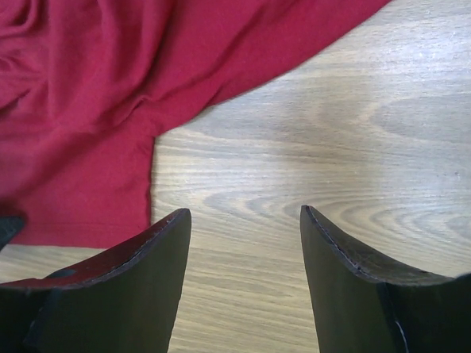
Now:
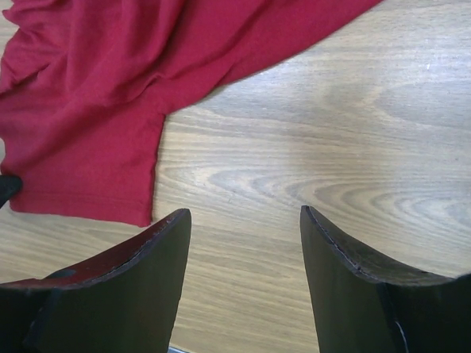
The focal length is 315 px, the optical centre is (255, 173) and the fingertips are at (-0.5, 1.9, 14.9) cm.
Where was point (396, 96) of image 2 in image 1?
[392, 112]
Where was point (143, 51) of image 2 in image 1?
[127, 74]
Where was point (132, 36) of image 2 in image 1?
[114, 59]
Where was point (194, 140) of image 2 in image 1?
[186, 163]
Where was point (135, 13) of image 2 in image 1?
[116, 35]
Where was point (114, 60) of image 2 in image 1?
[98, 85]
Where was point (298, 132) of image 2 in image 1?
[293, 151]
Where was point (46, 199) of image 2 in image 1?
[40, 230]
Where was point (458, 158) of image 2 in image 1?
[458, 172]
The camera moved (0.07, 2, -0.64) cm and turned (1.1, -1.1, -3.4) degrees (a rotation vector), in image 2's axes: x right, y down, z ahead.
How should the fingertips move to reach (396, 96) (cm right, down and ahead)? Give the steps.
Same point in image 1: (392, 112)
Lens distortion: small
Corrected for the turn = (392, 112) rotated by (-1.1, 1.1, 3.4) degrees = (402, 126)
Disparity in y = 126 - 96 = 30 px
Pixels from centre = 126 - 173 = -47 px
Depth = (focal length * move down - pixels from centre * move ahead) / disparity = (315 * 2 - (-47) * (-0.64)) / 30 = (630 - 30.08) / 30 = 599.92 / 30 = 20.0 cm
Right of the camera = (x - centre x) * depth / focal length = (396 - 255) * 20.0 / 315 = 9.0 cm
Down from the camera = (y - centre y) * depth / focal length = (96 - 173) * 20.0 / 315 = -4.9 cm
Offset = (right, down, depth) - fingertips = (9.0, -4.9, 20.0) - (-0.5, 1.9, 14.9) = (9.5, -6.8, 5.1) cm
Between the fingers? no
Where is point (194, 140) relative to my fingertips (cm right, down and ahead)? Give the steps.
Same point in image 1: (186, 163)
Lens distortion: small
Corrected for the turn = (186, 163) rotated by (-1.1, 1.1, 3.4) degrees = (193, 165)
Disparity in y = 165 - 140 = 25 px
Pixels from centre = 165 - 173 = -8 px
Depth = (focal length * move down - pixels from centre * move ahead) / disparity = (315 * 2 - (-8) * (-0.64)) / 25 = (630 - 5.12) / 25 = 624.88 / 25 = 25.0 cm
Right of the camera = (x - centre x) * depth / focal length = (194 - 255) * 25.0 / 315 = -4.8 cm
Down from the camera = (y - centre y) * depth / focal length = (140 - 173) * 25.0 / 315 = -2.6 cm
Offset = (right, down, depth) - fingertips = (-4.8, -2.6, 25.0) - (-0.5, 1.9, 14.9) = (-4.3, -4.5, 10.1) cm
Between the fingers? no
